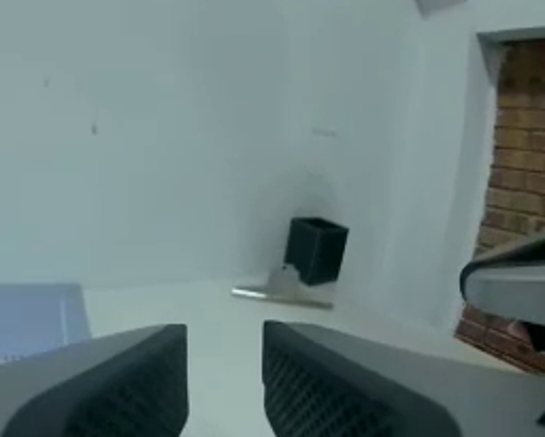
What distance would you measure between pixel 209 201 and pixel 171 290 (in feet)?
0.590

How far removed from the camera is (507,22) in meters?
0.724

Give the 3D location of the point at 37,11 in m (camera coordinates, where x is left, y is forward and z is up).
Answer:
(0.337, 0.330, 0.294)

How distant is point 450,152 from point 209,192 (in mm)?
710

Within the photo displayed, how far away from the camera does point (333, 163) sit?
769mm

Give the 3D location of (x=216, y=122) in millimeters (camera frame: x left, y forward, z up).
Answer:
(101, 557, 174)

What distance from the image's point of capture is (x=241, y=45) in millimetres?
544

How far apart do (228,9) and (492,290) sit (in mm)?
578

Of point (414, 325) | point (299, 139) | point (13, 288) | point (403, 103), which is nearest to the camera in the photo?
point (13, 288)

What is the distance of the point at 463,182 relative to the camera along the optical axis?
0.903 meters

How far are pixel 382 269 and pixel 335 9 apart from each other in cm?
77.4

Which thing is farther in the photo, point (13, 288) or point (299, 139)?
point (299, 139)

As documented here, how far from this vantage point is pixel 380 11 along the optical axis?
0.755 m

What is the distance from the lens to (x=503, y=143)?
36.79 inches

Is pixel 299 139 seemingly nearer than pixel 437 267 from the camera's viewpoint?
Yes

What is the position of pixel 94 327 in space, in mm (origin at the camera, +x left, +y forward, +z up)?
(243, 406, -160)

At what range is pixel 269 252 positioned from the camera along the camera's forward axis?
28.32 inches

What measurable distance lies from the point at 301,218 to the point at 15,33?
65.5cm

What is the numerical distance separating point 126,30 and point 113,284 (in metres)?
0.430

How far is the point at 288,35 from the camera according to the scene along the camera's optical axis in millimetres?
602

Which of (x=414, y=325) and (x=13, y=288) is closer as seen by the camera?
(x=13, y=288)

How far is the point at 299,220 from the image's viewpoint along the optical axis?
28.44 inches

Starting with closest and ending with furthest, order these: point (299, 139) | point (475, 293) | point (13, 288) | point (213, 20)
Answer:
point (475, 293) < point (13, 288) < point (213, 20) < point (299, 139)
